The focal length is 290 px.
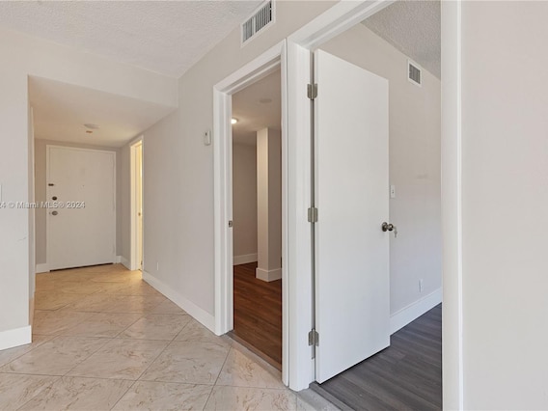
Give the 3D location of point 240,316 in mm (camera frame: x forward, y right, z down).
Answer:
(2740, -321, 1069)

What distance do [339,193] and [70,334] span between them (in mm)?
2423

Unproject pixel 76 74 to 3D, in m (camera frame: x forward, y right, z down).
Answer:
(2.38, -1.66, -1.10)

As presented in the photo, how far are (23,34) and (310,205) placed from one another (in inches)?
99.5

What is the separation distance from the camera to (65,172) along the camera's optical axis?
456 cm

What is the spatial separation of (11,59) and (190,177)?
155 cm

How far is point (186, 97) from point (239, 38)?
0.97 meters

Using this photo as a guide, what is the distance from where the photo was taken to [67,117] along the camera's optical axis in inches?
128

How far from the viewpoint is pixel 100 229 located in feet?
16.1

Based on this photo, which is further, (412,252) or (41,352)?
(412,252)

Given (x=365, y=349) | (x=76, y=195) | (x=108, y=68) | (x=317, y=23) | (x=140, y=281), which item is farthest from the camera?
(x=76, y=195)

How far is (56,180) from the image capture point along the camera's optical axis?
4.49 meters

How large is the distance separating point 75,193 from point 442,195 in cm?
529

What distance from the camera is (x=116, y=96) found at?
2.65m

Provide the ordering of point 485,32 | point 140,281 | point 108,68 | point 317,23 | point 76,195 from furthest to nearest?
point 76,195, point 140,281, point 108,68, point 317,23, point 485,32

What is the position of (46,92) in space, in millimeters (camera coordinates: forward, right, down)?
(2509, -2017, -1006)

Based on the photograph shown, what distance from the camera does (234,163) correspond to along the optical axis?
5.20 m

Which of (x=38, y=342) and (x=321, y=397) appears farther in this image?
(x=38, y=342)

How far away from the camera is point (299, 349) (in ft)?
5.34

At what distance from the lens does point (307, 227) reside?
1.65 metres

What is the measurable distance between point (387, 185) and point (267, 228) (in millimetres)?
2258

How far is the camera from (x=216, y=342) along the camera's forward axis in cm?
220

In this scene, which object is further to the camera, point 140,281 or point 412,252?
point 140,281
